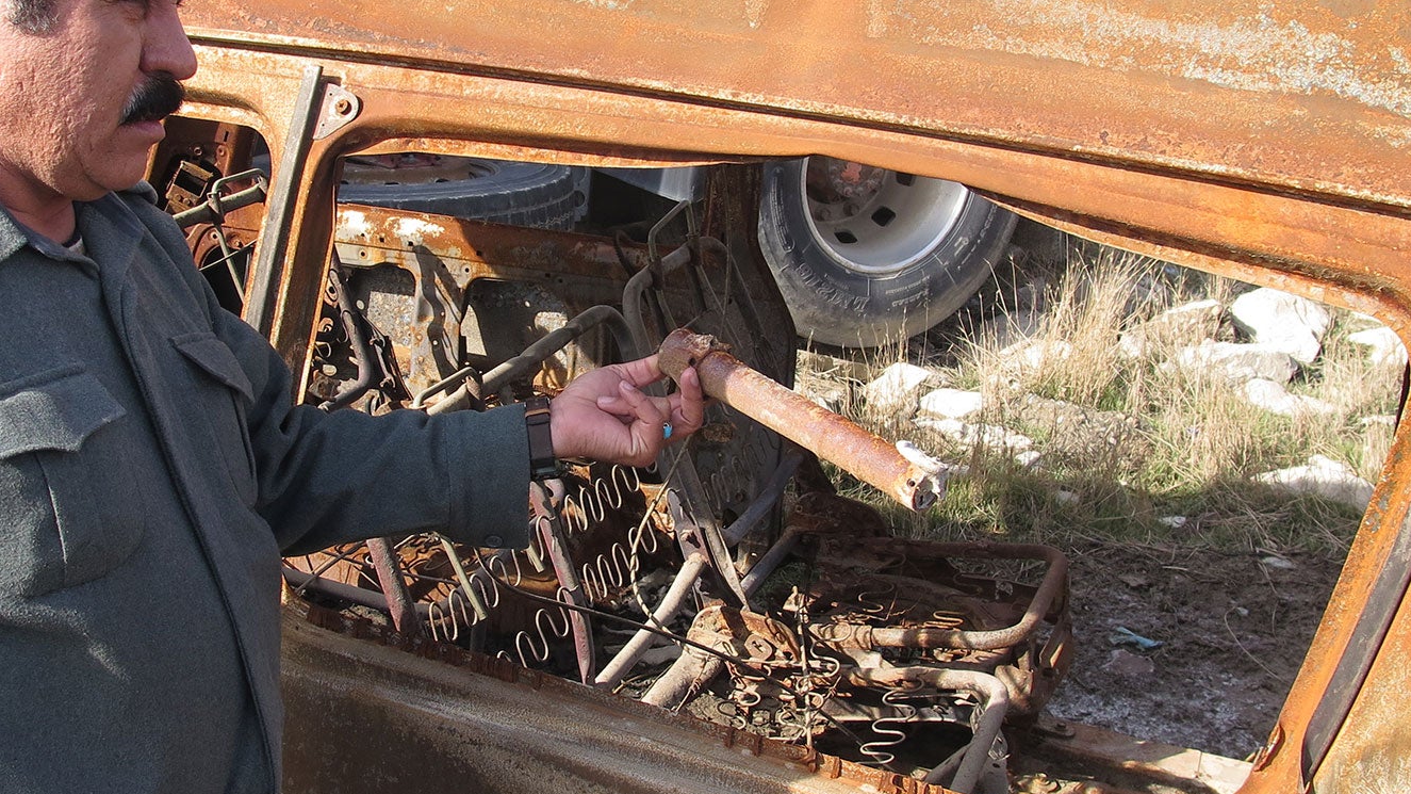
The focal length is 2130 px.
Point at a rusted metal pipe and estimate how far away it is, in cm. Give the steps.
Position in the image: (798, 418)
Edge pixels: (662, 341), (933, 497)
Size in pixels = √((933 - 662)² + (497 - 341)²) = 313 px
True size ≈ 26.0 cm
Distance = focal length · true size / size in pixels = 2130 · 26.0 / 313 = 176.9 cm
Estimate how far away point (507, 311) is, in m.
2.558
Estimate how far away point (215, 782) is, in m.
1.709
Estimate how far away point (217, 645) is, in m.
1.698
